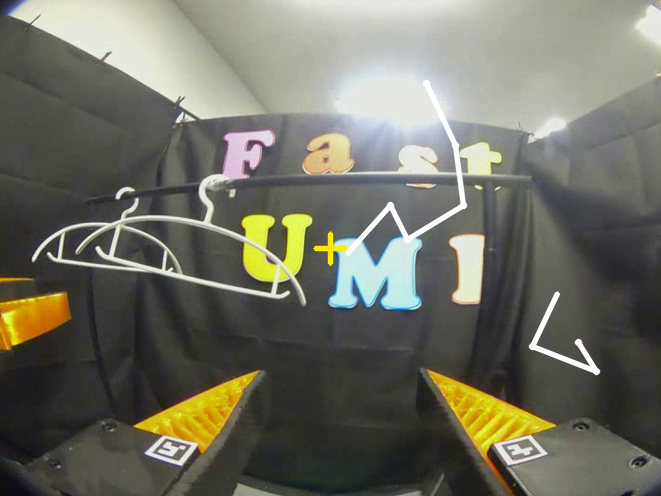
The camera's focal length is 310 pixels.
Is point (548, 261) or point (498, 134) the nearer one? Point (548, 261).
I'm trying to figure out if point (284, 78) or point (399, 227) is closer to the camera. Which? Point (399, 227).
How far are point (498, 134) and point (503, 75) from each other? 1.347m.
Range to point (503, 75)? 1.762m.
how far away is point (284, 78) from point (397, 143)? 1.883m.
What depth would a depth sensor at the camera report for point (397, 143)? 1.208m.
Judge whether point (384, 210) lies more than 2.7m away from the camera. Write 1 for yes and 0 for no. 0
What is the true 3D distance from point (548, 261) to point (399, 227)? 0.571m.
